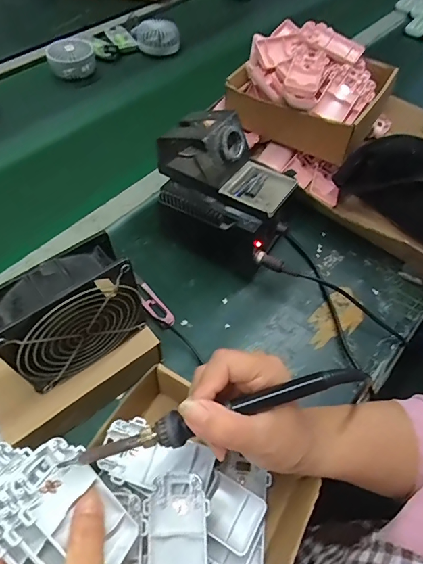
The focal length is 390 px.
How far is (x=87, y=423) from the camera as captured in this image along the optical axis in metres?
0.409

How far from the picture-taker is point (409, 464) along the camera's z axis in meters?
0.326

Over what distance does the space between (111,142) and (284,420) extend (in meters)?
0.699

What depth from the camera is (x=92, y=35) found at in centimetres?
87.4

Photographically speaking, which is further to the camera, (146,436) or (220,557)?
(220,557)

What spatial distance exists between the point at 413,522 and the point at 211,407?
6.48 inches

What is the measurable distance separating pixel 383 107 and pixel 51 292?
2.150 ft

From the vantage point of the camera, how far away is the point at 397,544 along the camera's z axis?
26.3 centimetres

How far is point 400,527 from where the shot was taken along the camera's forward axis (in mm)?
275

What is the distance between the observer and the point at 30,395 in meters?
0.366

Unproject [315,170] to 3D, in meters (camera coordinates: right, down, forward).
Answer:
(0.163, -0.176, 0.616)

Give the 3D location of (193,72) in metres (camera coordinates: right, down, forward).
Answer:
(-0.038, -0.441, 0.824)

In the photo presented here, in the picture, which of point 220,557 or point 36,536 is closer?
point 36,536

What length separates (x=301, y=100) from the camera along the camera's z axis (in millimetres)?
541

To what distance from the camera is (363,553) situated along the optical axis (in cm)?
28.6

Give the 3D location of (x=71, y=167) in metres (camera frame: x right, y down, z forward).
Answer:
(-0.279, -0.228, 0.781)

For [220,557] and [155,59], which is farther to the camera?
[155,59]

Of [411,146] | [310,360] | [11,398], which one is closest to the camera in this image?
[11,398]

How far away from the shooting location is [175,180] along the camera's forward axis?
0.496 m

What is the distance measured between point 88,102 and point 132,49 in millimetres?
166

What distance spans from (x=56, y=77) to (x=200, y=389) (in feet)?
2.464

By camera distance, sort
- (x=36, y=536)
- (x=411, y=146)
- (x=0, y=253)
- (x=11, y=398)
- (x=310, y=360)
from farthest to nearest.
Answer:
(x=0, y=253) > (x=411, y=146) > (x=310, y=360) > (x=11, y=398) > (x=36, y=536)

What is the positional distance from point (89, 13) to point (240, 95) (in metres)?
0.720
